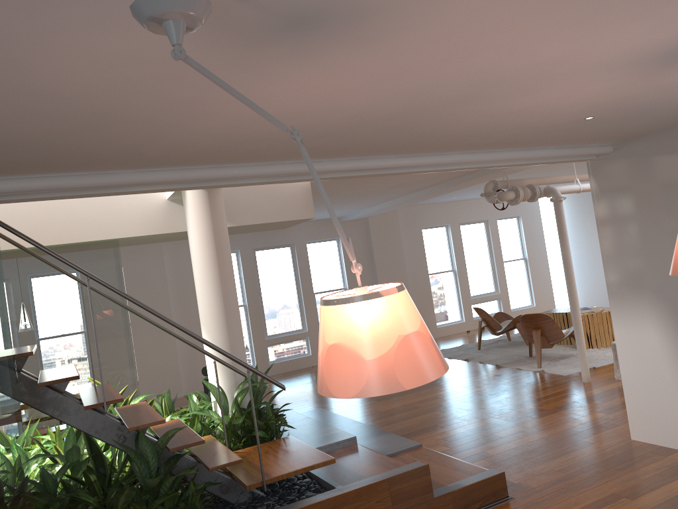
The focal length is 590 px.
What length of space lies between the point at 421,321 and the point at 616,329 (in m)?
3.82

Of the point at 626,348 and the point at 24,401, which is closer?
the point at 24,401

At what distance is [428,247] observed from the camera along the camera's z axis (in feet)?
41.1

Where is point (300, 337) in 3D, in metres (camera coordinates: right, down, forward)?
(-0.71, 1.54, 10.95)

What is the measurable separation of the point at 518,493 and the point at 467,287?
889 centimetres

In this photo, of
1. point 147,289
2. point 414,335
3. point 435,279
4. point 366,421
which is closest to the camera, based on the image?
point 414,335

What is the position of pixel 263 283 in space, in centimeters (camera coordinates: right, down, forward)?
(-138, 54, 1080)

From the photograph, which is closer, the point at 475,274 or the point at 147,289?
the point at 147,289

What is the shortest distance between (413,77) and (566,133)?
6.68ft

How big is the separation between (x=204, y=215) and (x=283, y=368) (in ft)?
21.2

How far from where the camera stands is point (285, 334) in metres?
10.9

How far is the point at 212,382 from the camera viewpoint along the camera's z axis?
4740 millimetres

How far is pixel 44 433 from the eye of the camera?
4.94 metres

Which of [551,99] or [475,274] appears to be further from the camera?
[475,274]

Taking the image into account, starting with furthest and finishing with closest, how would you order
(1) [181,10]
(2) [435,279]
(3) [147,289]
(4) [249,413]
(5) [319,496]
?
1. (2) [435,279]
2. (3) [147,289]
3. (4) [249,413]
4. (5) [319,496]
5. (1) [181,10]

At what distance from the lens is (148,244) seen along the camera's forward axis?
9.78 m

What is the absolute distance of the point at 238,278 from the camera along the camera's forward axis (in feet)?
34.9

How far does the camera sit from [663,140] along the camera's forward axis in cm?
418

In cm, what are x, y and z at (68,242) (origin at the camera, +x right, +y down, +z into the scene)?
(-231, -10, 502)

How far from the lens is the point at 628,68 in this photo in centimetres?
246

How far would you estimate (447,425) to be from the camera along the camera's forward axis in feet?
19.3

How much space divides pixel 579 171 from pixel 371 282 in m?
4.35

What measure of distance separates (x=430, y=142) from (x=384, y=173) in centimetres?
51
